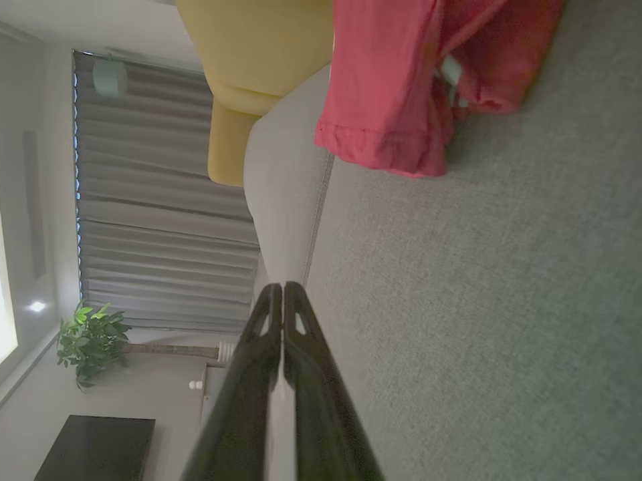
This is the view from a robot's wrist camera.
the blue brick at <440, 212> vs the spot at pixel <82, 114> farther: not in the image
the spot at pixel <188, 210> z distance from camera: 3.58m
